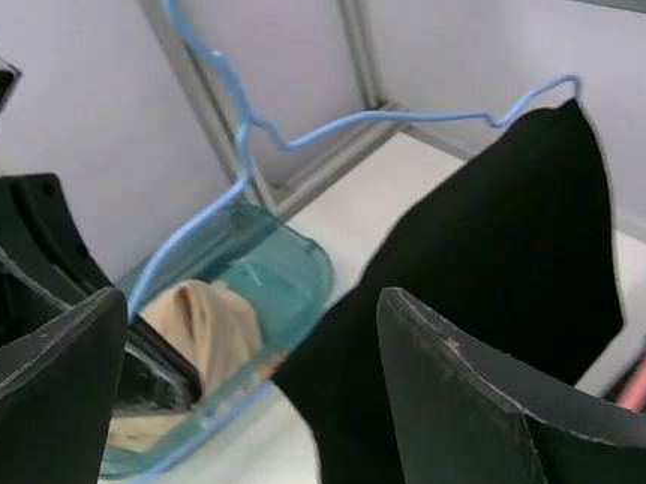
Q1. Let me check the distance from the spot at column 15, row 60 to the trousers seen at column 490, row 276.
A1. 524 mm.

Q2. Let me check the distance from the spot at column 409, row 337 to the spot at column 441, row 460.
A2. 27 mm.

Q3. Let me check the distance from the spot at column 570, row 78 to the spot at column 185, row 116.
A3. 454 mm.

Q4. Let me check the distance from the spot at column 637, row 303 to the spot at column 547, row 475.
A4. 681 mm.

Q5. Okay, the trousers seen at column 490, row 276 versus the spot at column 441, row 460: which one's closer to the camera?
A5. The spot at column 441, row 460.

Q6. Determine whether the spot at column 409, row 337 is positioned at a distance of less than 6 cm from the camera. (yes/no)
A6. No.

